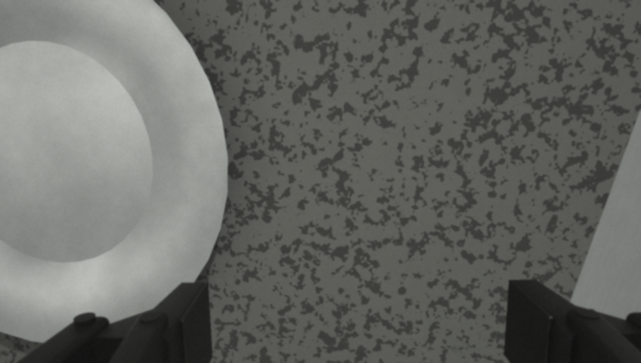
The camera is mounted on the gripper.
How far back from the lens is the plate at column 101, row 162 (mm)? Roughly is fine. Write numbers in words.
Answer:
Two hundred fifty-two millimetres
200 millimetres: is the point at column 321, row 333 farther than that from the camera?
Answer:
Yes
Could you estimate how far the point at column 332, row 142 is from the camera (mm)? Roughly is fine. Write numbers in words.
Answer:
Two hundred thirty-seven millimetres
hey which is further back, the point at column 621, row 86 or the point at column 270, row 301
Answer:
The point at column 270, row 301
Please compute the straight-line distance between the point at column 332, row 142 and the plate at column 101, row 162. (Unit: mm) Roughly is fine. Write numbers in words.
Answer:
One hundred thirty-eight millimetres
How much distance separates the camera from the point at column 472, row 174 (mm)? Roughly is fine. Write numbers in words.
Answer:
Two hundred thirty-one millimetres
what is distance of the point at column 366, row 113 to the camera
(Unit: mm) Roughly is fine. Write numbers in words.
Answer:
Two hundred thirty-two millimetres
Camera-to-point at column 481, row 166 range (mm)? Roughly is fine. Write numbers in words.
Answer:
Two hundred thirty millimetres
